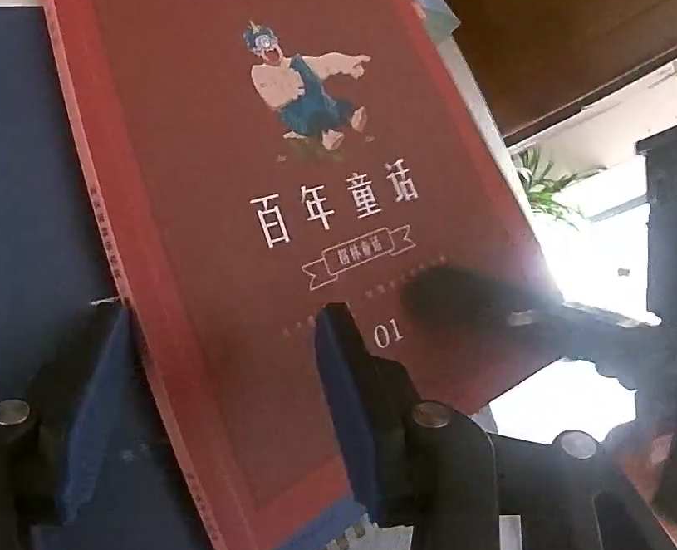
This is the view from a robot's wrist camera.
Looking at the spot at [169, 179] and the red book @ [277, 163], the camera sits closer to the spot at [169, 179].
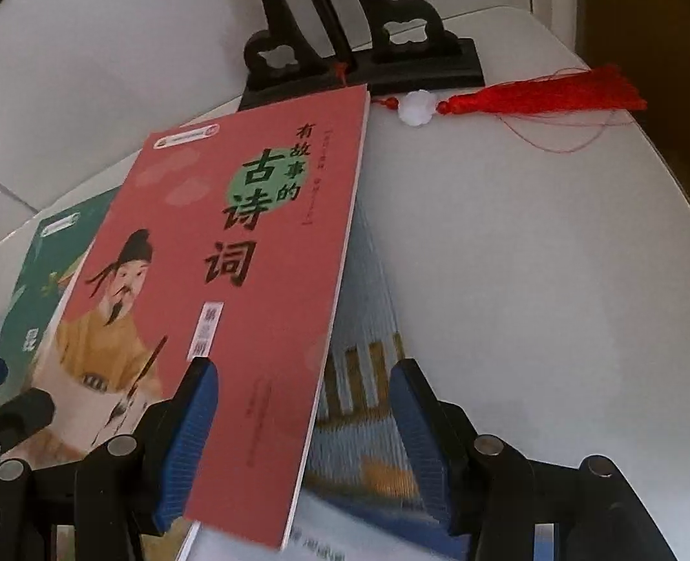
Looking at the white table @ [554, 261] and the spot at [551, 466], the camera sits closer to the spot at [551, 466].
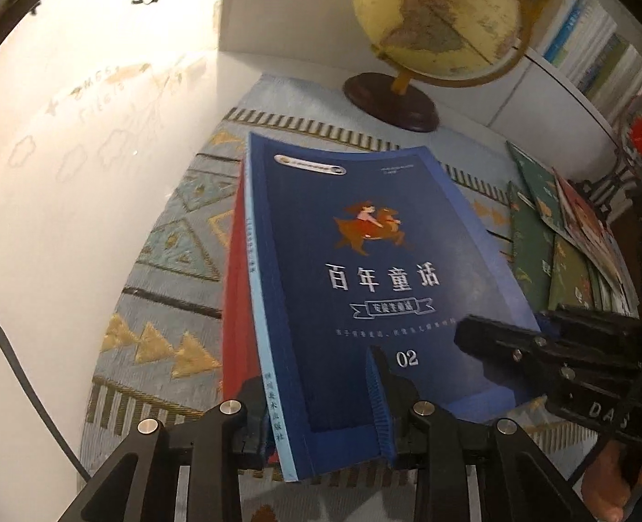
Looking at the red book @ [235, 297] and the spot at [106, 169], the camera sits closer to the red book @ [235, 297].
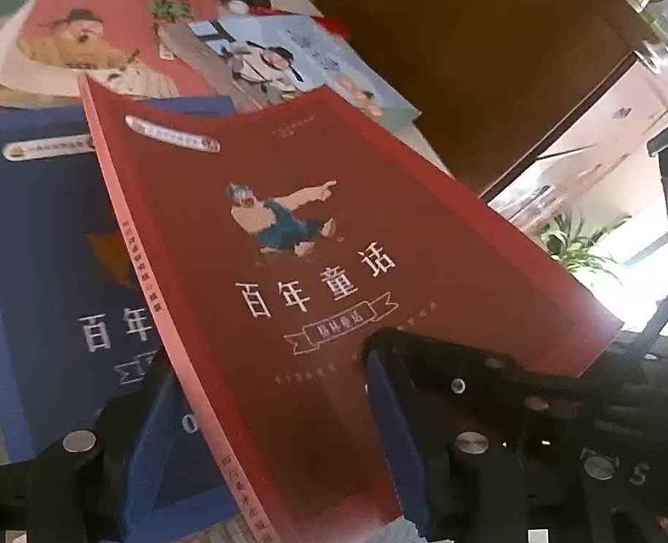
Looking at the spot at [307, 184] and the spot at [296, 487], the camera sits closer to the spot at [296, 487].
